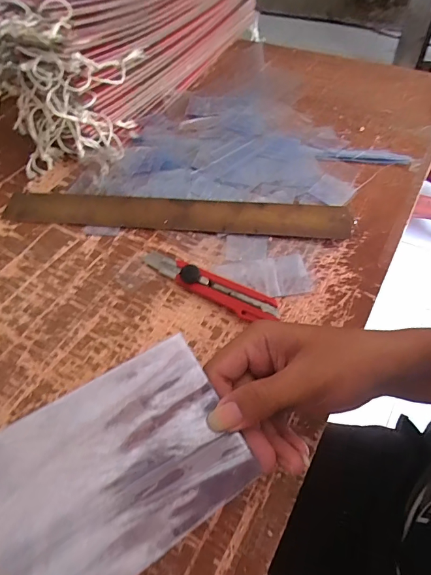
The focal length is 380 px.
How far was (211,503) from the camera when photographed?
0.733 ft

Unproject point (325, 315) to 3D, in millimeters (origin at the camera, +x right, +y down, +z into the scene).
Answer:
(114, 29, 390)

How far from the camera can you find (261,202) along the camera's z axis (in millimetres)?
476

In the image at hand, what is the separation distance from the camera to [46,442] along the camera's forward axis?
0.720ft

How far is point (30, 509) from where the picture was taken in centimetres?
20.4

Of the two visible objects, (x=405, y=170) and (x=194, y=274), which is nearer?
(x=194, y=274)

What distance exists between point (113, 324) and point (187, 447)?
18.7 cm

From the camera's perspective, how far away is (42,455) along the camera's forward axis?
0.216m

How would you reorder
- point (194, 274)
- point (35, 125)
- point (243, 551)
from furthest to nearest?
point (35, 125) > point (194, 274) > point (243, 551)

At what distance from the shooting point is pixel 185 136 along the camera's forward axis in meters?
0.564

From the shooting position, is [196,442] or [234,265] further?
[234,265]

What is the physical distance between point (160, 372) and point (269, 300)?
16.6cm

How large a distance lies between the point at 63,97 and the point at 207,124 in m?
0.207

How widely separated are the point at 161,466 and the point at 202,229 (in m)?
0.292

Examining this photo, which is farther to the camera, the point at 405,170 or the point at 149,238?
the point at 405,170

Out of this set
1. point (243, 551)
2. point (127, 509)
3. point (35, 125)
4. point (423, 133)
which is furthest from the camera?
point (423, 133)

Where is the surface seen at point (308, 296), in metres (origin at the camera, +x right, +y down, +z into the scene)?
(0.100, 0.009, 0.403)

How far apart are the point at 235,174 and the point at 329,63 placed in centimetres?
40.5

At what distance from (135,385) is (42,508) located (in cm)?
8.1

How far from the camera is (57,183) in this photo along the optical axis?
1.744 feet

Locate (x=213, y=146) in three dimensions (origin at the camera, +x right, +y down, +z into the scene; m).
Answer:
(-0.002, -0.207, 0.550)

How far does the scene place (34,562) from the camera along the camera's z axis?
0.193 m

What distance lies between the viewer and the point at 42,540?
0.652 ft
